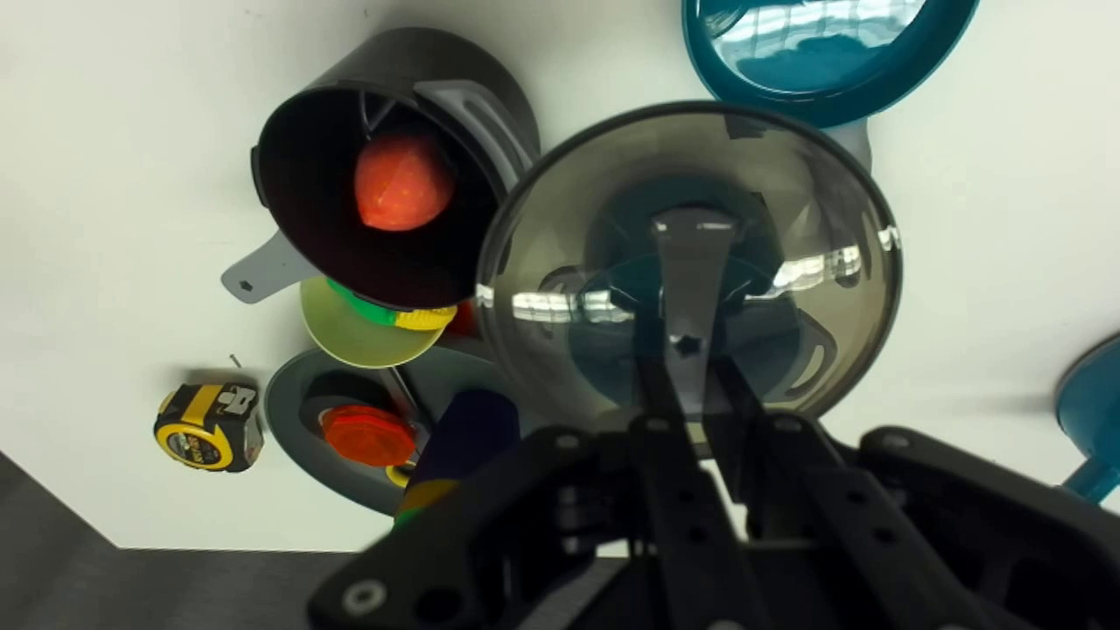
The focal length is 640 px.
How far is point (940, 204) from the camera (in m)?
0.337
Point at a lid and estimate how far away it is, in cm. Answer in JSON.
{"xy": [694, 230], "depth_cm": 15.6}
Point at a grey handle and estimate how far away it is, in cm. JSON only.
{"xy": [274, 268], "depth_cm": 32.8}
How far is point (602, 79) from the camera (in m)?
0.313
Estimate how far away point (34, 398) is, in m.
0.559
